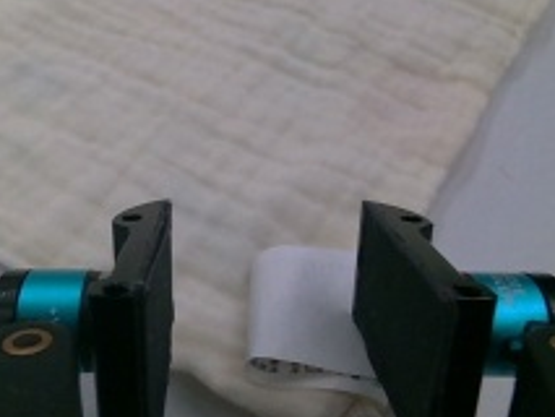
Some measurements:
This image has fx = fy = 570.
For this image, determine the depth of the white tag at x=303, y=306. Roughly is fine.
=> ~10 cm
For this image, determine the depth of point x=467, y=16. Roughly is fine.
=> ~19 cm
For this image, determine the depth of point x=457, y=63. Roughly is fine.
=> ~18 cm
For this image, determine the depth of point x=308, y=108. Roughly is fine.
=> ~16 cm
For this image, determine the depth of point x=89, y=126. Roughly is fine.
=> ~14 cm
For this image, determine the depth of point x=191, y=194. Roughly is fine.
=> ~14 cm
